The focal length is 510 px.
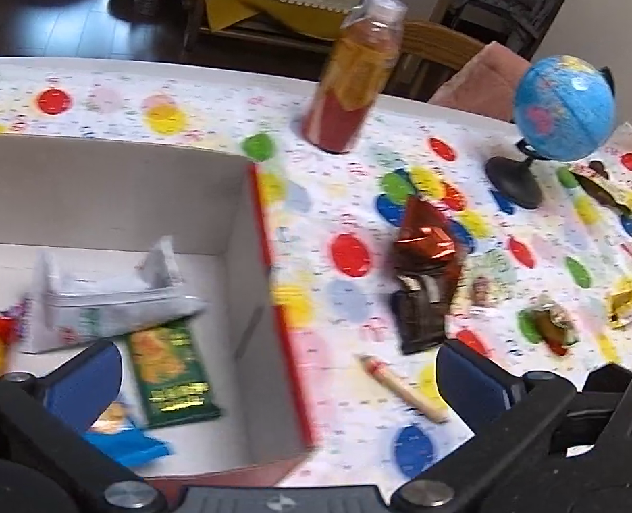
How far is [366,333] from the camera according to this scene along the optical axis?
1.384ft

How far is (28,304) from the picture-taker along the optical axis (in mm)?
314

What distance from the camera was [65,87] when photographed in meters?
0.49

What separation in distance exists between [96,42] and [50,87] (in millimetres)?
1678

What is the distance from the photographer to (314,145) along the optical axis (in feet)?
1.86

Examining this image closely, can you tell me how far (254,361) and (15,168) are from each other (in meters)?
0.21

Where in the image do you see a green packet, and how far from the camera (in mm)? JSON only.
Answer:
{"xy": [171, 372], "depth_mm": 326}

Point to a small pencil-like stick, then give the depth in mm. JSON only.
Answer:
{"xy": [404, 386], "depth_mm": 392}

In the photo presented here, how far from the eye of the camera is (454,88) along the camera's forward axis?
102.5 cm

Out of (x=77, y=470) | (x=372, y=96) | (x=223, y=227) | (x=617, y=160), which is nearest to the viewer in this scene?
(x=77, y=470)

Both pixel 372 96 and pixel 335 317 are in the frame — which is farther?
pixel 372 96

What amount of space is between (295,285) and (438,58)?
2.510 ft

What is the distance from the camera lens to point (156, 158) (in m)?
0.33

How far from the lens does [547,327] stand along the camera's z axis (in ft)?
1.58

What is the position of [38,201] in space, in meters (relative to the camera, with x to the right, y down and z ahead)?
(-0.201, -0.038, 0.327)

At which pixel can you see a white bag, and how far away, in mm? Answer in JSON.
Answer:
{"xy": [113, 305], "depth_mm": 315}

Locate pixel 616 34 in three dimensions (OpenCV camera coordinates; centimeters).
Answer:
(76.5, -53.5, 101.2)

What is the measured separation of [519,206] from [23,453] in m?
0.66

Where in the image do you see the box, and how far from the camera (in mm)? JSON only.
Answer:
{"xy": [258, 248], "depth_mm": 313}

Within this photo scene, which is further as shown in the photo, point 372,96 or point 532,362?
point 372,96

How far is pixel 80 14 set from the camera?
1990mm

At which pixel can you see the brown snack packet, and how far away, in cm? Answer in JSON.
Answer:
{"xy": [424, 285], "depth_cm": 42.4}
